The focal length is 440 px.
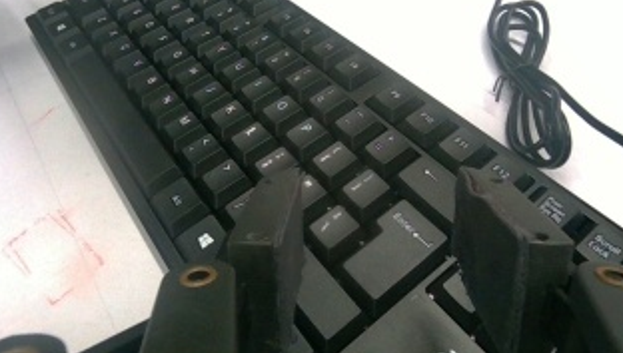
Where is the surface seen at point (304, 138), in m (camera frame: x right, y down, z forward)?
(-0.002, -0.016, 0.179)

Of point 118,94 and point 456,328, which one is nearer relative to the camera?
point 456,328

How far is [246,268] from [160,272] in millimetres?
113

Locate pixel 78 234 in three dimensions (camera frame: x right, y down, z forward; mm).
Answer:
(-100, 25, 194)

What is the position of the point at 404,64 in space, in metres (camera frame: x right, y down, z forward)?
(0.051, -0.061, 0.235)

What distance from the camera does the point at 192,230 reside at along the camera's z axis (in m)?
0.162

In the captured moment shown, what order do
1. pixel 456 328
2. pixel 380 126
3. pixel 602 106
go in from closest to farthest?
pixel 456 328
pixel 380 126
pixel 602 106

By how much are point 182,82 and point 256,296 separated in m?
0.161

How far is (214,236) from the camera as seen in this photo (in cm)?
15.9

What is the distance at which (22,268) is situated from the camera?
187mm

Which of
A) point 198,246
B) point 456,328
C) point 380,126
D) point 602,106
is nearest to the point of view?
point 456,328

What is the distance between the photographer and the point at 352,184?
16.2 cm

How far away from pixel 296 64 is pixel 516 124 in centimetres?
10.7

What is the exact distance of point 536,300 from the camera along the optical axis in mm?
70

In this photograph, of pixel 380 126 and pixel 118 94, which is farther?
pixel 118 94

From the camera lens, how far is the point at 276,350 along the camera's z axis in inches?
3.13

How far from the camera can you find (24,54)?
28.4 centimetres

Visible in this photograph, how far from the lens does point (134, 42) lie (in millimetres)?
250

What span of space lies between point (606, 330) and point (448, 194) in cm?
10.1

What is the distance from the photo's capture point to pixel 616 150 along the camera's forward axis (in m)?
0.182

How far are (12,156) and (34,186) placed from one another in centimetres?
2.9

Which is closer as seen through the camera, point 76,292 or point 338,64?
point 76,292

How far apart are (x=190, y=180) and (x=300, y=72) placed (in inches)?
2.77
